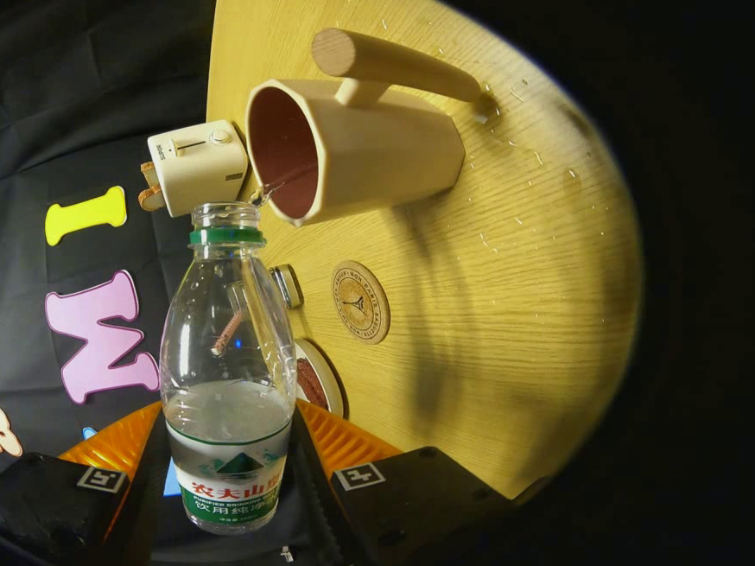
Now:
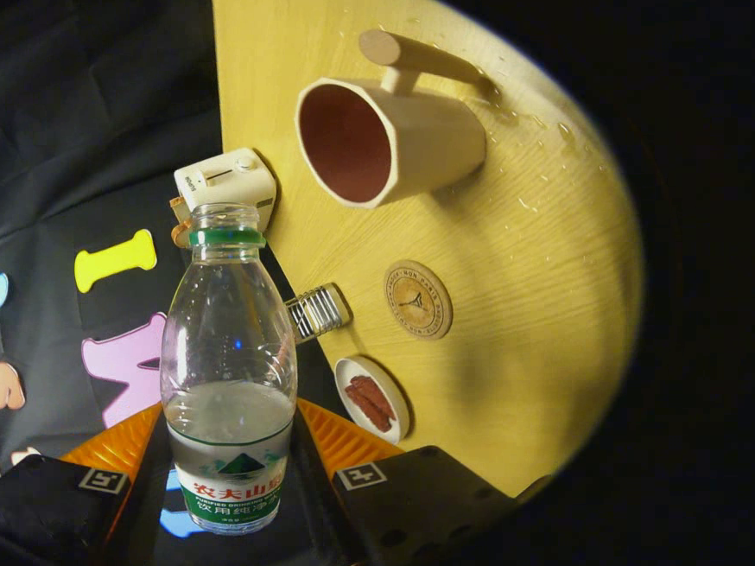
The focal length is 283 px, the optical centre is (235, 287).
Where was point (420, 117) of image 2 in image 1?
[370, 138]
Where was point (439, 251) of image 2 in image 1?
[386, 261]
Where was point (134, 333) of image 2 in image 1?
[96, 289]
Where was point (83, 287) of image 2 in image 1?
[52, 240]
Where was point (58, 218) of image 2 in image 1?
[33, 170]
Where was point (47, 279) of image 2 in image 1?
[18, 231]
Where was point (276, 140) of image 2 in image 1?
hidden
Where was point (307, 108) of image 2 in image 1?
[255, 108]
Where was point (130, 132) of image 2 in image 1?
[117, 90]
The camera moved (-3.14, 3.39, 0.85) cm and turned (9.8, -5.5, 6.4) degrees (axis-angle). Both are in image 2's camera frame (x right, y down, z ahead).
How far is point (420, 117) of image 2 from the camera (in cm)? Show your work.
Same point in image 1: (370, 138)
Lens distortion: too large to triangulate
Estimated depth ≈ 9.3 cm
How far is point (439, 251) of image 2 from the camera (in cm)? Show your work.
Same point in image 1: (386, 261)
Lens distortion: too large to triangulate
Estimated depth ≈ 21.7 cm
